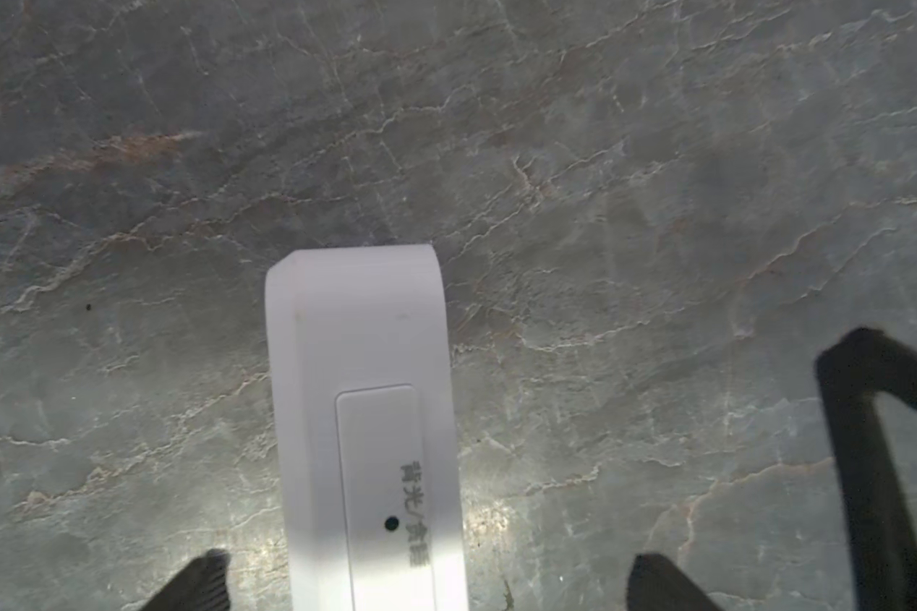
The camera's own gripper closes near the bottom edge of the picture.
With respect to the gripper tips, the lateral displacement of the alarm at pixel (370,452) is 1.1 cm left.
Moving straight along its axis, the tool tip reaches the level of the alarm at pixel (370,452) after 3.1 cm.
